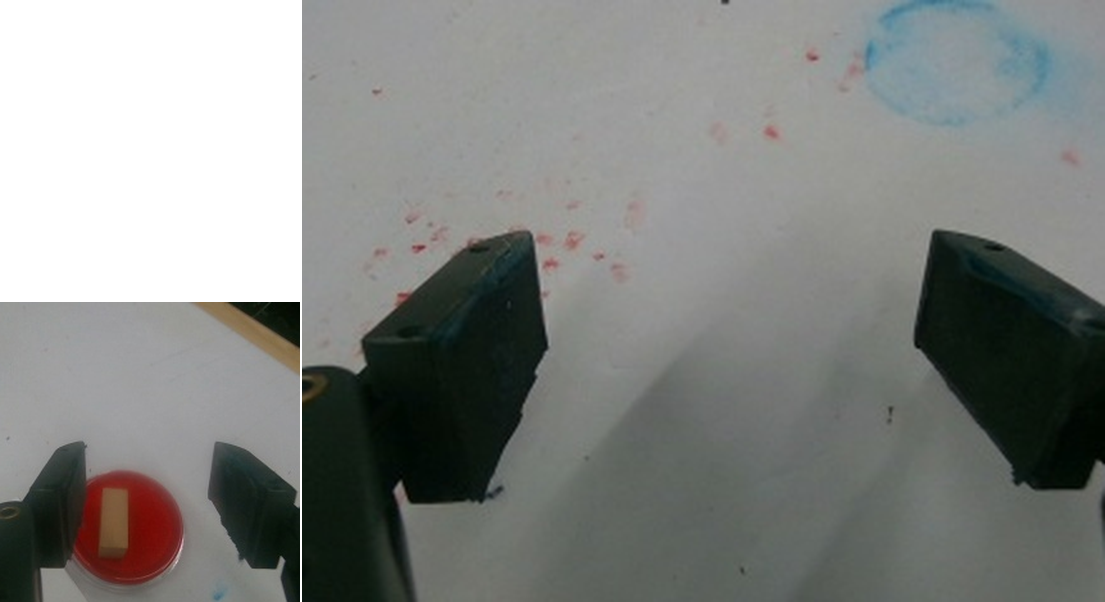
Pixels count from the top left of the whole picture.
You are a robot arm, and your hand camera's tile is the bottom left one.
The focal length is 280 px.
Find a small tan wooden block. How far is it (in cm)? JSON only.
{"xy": [113, 524], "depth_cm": 15.6}
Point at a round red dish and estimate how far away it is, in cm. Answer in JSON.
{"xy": [150, 527], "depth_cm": 18.1}
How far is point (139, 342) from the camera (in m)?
0.325
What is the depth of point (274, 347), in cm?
40.0
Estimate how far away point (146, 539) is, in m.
0.176
